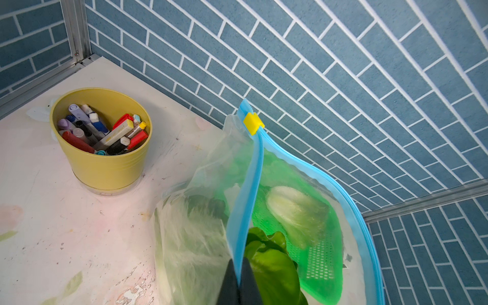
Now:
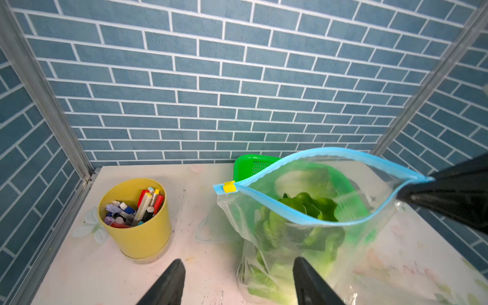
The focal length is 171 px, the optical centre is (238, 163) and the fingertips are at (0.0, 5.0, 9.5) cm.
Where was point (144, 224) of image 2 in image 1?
[106, 157]
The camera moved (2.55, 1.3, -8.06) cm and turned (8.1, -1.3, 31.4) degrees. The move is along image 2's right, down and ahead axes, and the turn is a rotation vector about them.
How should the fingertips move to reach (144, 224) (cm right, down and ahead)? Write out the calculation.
Match in image 1: (106, 157)
Lens distortion: small, but non-square pixels can throw off triangulation
Depth by eye ≈ 30.0 cm
Right of the camera ≈ -16.5 cm
Down from the camera ≈ 10.0 cm
From the fingertips = (right, down, depth) − fingertips = (-16.5, 10.0, 30.0) − (0.0, 5.0, 9.5) = (-16.5, 5.0, 20.5) cm
If I closed now, would that point be between the fingertips? no
